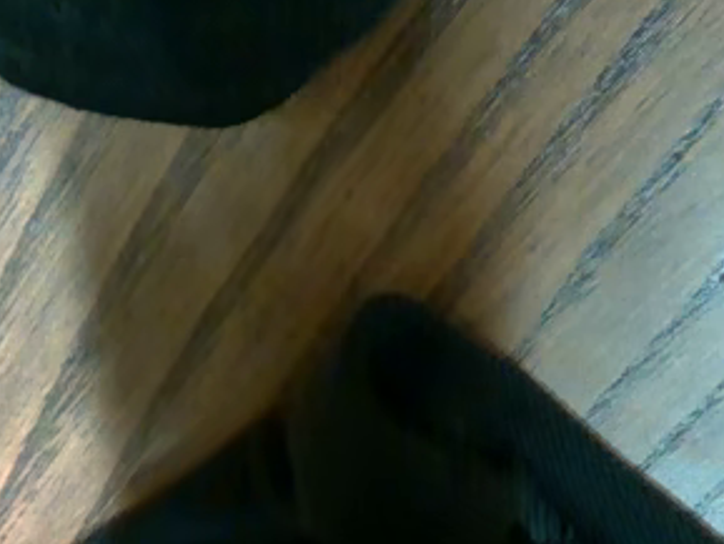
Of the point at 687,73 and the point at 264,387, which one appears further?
the point at 264,387

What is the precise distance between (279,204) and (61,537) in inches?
2.21

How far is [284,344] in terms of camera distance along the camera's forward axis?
9.5cm

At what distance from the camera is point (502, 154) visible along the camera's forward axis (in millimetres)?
83

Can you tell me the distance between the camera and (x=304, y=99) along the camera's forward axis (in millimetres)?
84

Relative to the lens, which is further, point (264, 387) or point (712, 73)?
point (264, 387)

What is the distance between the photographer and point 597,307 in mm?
88

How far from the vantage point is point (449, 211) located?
8.6 cm

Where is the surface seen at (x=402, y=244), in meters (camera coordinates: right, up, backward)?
(0.005, 0.003, -0.089)

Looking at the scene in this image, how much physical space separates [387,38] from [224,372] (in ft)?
0.14

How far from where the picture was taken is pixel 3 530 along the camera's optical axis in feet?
0.36

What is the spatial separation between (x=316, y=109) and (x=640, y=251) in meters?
0.04

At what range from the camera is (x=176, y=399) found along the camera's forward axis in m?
0.10

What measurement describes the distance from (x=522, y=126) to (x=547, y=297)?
0.063 ft

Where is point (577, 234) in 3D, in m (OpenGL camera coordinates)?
(0.023, 0.004, -0.086)

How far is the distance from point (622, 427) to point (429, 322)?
2.6 centimetres

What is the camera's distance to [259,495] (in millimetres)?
97

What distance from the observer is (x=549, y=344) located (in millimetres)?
91

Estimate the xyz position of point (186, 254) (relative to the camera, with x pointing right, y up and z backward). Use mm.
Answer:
(-19, 2, -93)

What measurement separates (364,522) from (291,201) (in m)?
0.03
